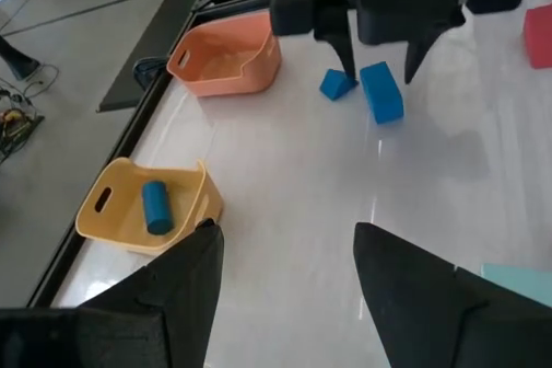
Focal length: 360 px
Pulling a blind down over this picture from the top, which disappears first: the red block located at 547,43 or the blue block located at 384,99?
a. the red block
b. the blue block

a.

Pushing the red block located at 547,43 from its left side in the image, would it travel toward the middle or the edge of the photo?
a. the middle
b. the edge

b.

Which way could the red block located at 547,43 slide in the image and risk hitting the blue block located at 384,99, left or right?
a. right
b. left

b.

